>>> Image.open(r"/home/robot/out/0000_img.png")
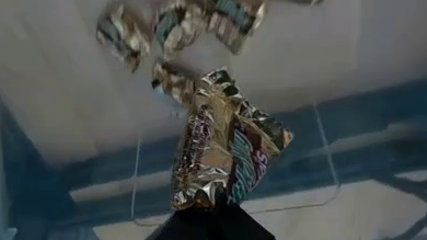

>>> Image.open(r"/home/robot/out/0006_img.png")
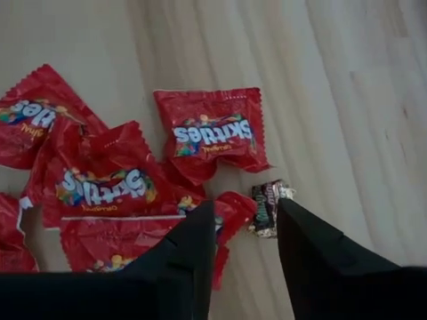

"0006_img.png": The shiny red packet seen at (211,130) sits 19.5 centimetres from the camera.
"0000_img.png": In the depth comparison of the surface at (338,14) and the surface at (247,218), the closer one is the surface at (247,218).
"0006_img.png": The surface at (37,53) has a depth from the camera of 18.8 centimetres.
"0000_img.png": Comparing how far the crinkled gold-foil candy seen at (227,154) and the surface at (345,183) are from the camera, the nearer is the crinkled gold-foil candy seen at (227,154).
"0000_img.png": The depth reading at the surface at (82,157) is 32.4 centimetres.
